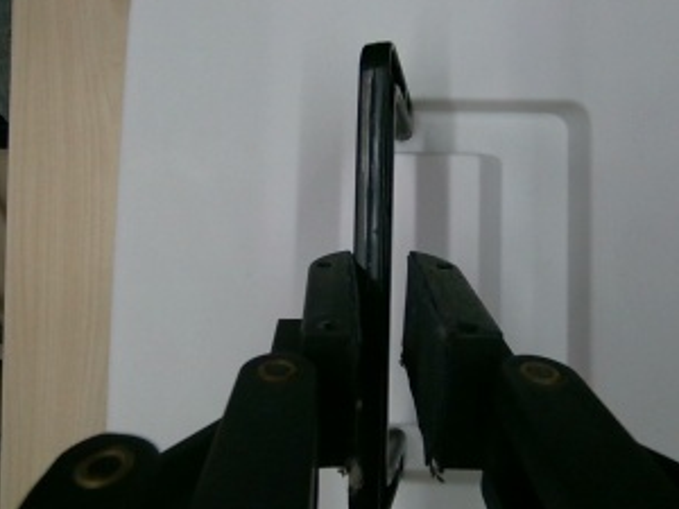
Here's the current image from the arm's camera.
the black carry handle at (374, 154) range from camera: 96 mm
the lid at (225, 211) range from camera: 186 mm
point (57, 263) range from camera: 299 mm
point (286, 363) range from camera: 71 mm
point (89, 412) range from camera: 294 mm
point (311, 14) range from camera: 179 mm
